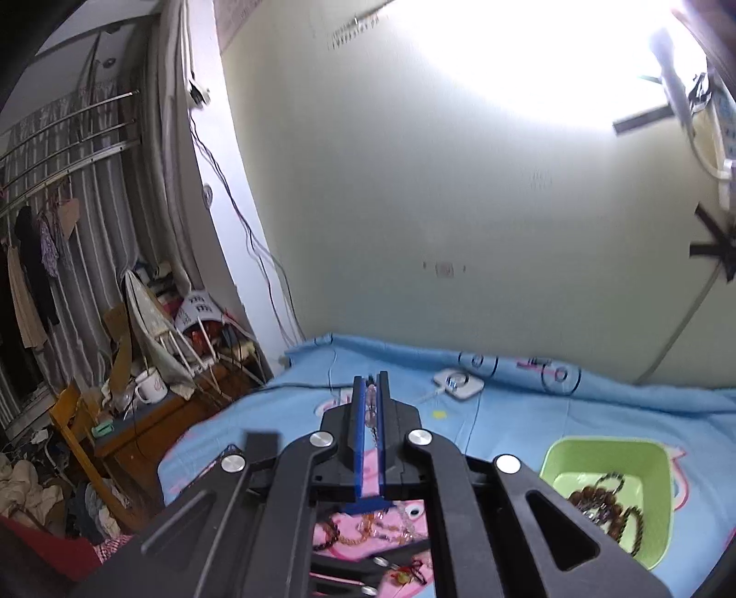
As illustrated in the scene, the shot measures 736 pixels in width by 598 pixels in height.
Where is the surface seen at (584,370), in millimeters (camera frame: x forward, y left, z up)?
(353, -346, -92)

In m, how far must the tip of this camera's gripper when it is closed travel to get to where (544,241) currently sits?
0.34

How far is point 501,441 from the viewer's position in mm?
342

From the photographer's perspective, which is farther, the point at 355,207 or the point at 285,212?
the point at 285,212

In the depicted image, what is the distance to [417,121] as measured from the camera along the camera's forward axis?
14.44 inches

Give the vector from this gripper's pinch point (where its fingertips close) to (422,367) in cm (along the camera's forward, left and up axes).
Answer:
(43.2, -10.4, -7.4)

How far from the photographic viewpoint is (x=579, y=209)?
0.28 metres

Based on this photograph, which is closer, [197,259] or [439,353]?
[439,353]

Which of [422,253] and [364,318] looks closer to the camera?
[422,253]

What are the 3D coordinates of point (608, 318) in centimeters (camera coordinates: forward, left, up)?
(30.2, -34.7, -0.7)

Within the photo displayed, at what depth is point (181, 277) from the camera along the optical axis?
3.204 feet

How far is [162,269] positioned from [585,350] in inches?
78.83

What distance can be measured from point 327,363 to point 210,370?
0.41m

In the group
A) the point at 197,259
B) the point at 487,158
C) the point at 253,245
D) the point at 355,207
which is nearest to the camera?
the point at 487,158

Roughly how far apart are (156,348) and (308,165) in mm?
646

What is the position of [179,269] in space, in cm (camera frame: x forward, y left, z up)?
(96.6, 78.8, 18.0)

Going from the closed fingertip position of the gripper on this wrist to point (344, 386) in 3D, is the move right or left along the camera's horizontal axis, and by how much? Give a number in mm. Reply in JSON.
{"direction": "left", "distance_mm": 57}

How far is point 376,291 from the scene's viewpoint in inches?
23.51

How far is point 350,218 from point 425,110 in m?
0.27

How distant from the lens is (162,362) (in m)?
0.65

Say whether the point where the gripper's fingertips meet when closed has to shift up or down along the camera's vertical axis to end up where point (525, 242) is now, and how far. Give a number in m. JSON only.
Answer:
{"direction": "up", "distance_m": 0.138}

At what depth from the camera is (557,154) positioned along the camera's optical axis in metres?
0.26

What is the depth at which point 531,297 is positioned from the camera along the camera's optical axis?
381 mm

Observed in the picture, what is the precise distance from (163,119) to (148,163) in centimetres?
22.5

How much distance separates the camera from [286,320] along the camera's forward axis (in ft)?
2.87

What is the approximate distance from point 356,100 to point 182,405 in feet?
2.94

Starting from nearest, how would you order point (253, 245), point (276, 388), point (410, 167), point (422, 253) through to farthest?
point (410, 167), point (422, 253), point (276, 388), point (253, 245)
